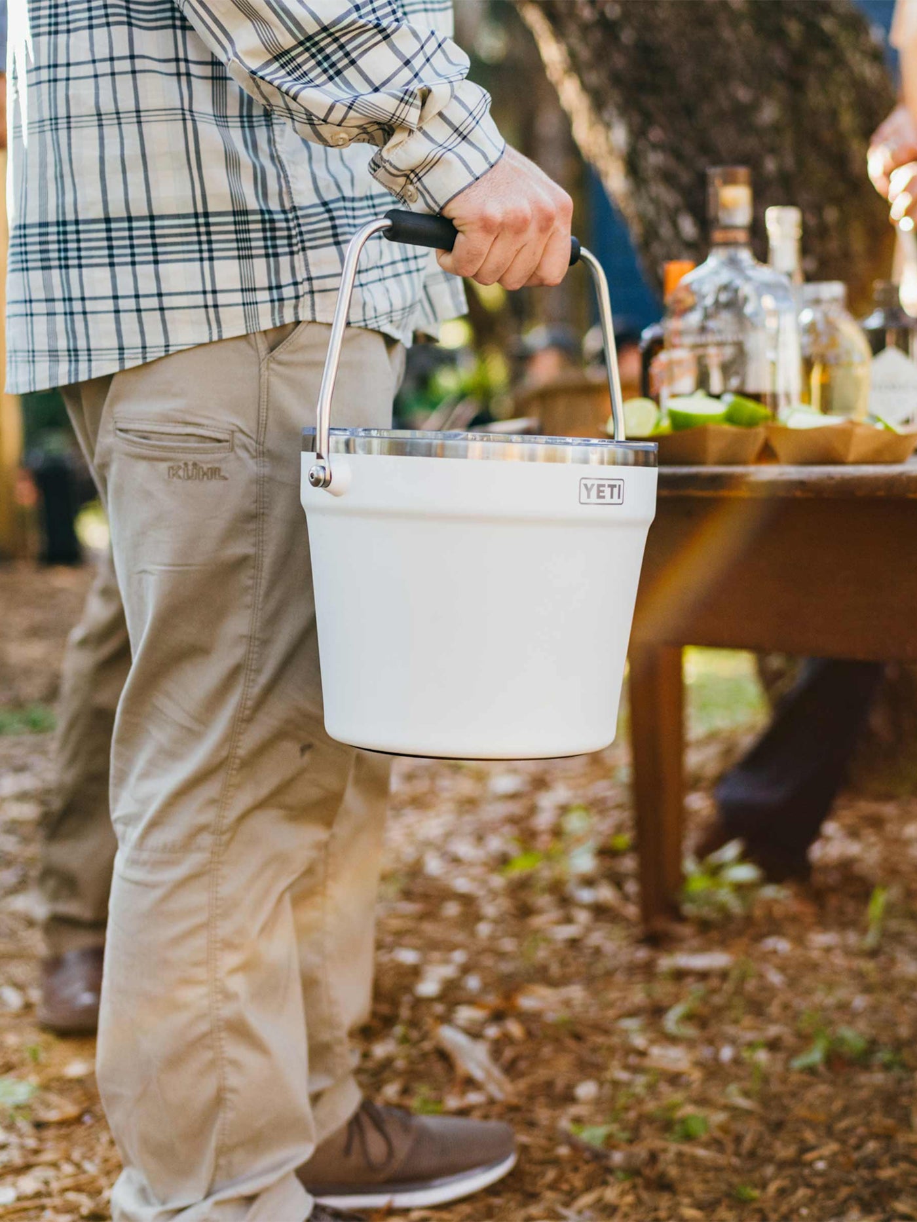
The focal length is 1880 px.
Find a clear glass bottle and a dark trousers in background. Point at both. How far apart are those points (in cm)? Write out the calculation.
Clear glass bottle: at (737, 308), depth ≈ 209.7 cm
Dark trousers in background: at (798, 758), depth ≈ 276.6 cm
Gap across the image ≈ 58.7 cm
Depth gap = 276.6 - 209.7 = 66.9 cm
Distance = sqrt(gap across the image^2 + depth gap^2) = sqrt(58.7^2 + 66.9^2) = 89.0 cm
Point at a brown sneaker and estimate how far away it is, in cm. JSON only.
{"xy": [406, 1160], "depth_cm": 194.4}
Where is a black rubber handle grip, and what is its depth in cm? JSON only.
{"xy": [437, 232], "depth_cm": 157.5}
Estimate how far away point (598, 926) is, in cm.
269.1
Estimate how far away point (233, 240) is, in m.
1.642
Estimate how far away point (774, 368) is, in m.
2.068
